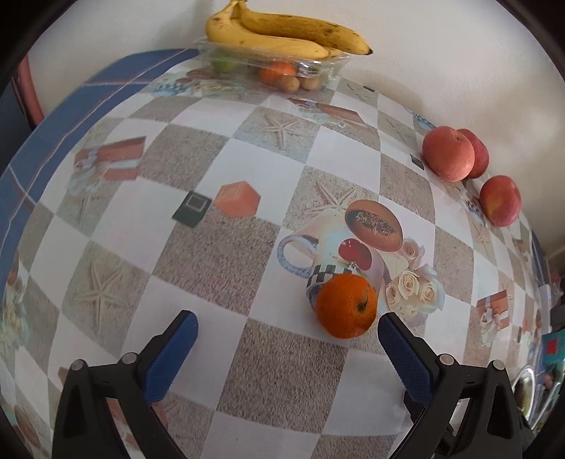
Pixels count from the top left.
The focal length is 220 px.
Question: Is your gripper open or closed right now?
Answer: Your gripper is open, with its two fingers spread well apart.

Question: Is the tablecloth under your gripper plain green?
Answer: No, it's grey and white checked.

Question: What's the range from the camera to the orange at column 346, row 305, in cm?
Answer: 10.5 cm

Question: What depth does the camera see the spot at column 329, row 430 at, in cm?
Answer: 10.0 cm

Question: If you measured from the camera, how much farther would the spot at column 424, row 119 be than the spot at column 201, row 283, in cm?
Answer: 15.5 cm

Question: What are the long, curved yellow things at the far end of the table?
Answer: They are bananas.

